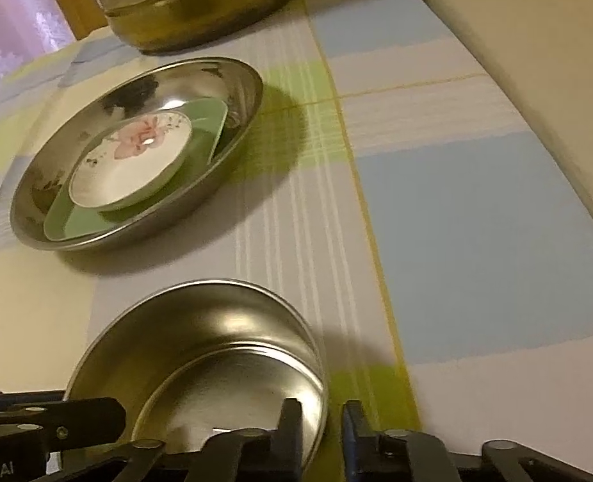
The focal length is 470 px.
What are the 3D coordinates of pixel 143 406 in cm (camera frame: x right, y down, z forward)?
(-6.6, 6.9, 18.7)

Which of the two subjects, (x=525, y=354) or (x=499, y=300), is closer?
(x=525, y=354)

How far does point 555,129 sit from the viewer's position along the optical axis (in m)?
0.26

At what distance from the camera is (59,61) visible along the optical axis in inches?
25.98

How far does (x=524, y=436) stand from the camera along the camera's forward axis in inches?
6.47

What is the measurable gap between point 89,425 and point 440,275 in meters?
0.17

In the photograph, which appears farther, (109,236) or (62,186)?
(62,186)

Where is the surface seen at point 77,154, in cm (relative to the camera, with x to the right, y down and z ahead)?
(-19.1, -7.9, 38.4)

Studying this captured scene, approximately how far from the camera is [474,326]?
20.4 cm

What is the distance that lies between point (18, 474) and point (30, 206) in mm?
278

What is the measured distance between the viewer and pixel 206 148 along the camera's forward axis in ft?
1.09

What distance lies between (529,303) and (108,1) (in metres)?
0.53

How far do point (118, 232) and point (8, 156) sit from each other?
0.34m

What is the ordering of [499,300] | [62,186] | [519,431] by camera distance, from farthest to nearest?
1. [62,186]
2. [499,300]
3. [519,431]

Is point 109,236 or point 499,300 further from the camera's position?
point 109,236

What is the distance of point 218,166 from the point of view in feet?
0.93

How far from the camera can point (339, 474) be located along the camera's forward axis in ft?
0.56

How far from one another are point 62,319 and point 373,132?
0.783 feet

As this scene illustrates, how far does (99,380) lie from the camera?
0.572 feet

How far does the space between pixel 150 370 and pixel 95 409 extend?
31mm

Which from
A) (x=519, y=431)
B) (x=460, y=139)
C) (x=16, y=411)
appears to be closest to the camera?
(x=16, y=411)

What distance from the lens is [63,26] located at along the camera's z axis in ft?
4.79

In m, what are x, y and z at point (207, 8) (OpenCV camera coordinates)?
(-0.096, -0.251, 0.465)
